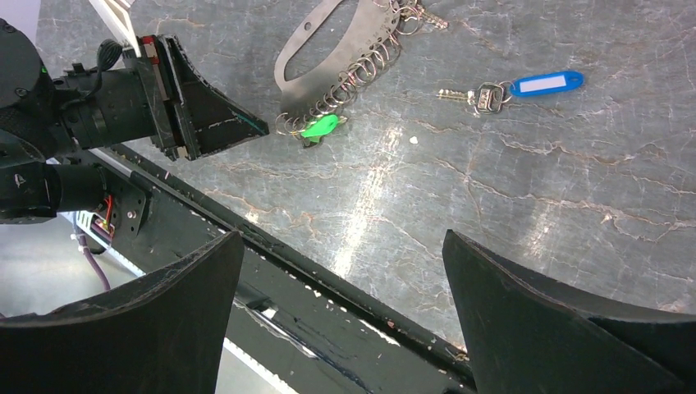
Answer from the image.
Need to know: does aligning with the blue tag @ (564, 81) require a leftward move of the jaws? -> No
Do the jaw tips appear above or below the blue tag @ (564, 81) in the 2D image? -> Below
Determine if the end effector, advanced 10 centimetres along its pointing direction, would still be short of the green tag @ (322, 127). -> Yes
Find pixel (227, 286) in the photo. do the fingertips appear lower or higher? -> Higher
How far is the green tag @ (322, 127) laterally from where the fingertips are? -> Left by 1.9 centimetres
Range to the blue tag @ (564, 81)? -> 25.4 centimetres
